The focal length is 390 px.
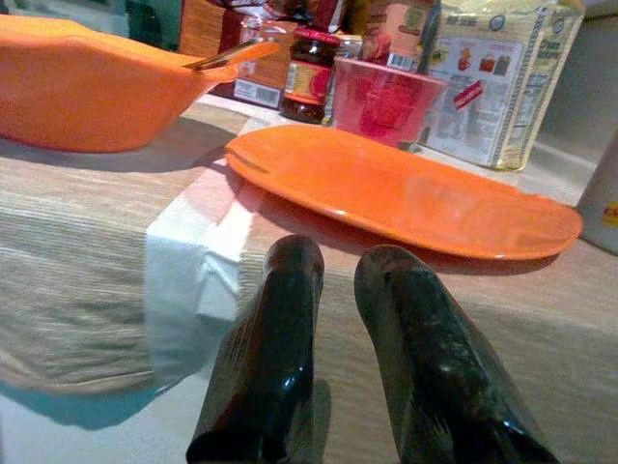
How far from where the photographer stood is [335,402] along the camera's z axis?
0.641ft

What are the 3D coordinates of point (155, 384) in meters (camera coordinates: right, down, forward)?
(-0.083, 0.086, 0.212)

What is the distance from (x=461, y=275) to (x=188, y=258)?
0.121m

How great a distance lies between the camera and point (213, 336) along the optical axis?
0.185m

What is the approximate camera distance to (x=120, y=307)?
170mm

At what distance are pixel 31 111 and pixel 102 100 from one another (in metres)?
0.034

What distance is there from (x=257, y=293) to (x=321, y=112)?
1.573 feet

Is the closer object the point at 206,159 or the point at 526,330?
the point at 526,330

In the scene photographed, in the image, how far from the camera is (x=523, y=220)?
25.4cm

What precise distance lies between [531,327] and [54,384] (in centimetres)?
22.1

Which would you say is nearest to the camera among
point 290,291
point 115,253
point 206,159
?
point 290,291

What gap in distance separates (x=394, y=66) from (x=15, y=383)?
0.440m

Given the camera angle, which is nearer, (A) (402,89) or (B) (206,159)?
(B) (206,159)

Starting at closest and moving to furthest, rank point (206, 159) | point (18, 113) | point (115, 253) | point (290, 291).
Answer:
point (290, 291) < point (115, 253) < point (18, 113) < point (206, 159)

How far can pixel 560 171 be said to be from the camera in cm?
50.3

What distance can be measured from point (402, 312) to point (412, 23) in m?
0.444

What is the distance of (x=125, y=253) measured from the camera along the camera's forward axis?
16.2 centimetres

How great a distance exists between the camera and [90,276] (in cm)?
16.4

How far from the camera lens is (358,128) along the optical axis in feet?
1.430

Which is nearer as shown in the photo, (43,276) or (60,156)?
(43,276)

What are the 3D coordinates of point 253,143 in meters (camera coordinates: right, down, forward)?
(-0.039, -0.058, 0.275)

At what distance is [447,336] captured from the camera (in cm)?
6.3

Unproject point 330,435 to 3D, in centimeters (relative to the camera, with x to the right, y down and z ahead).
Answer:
(1.2, 11.3, 21.0)
